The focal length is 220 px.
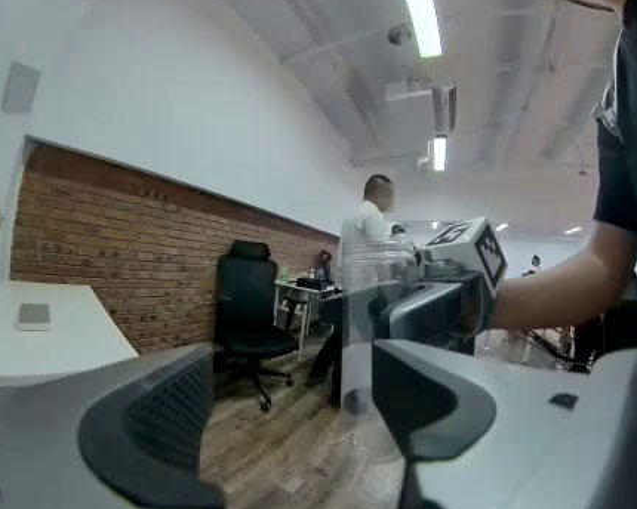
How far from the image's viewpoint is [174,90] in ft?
3.320

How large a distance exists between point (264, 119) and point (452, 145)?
3.642 meters

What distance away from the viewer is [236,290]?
5.411 ft

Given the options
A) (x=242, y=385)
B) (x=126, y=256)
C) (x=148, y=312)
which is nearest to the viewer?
(x=126, y=256)

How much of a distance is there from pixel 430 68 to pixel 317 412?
11.710 ft

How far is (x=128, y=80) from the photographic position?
75.5 centimetres

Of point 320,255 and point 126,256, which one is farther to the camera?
point 320,255

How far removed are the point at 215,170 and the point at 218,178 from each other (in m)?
0.057

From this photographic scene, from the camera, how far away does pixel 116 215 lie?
3.120 feet

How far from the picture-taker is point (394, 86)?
1975mm

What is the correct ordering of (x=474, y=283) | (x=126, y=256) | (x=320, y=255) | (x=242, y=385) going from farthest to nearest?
(x=320, y=255)
(x=242, y=385)
(x=126, y=256)
(x=474, y=283)

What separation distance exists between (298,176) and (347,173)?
1538 millimetres

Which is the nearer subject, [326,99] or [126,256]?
[126,256]

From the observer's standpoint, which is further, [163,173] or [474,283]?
[163,173]

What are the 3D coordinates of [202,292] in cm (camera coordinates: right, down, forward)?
(-87.9, 29.8, 155.8)

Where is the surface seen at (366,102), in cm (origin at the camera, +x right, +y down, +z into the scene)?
(70.2, -207.3, 268.5)

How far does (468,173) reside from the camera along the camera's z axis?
4175 millimetres

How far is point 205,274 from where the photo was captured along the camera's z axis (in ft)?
5.148

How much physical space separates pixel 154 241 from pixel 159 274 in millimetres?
216

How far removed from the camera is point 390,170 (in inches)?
189.21

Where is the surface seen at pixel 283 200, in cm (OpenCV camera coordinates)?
(-34.0, -53.6, 214.4)

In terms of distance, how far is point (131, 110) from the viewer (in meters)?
0.824

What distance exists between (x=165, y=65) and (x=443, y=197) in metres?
5.002
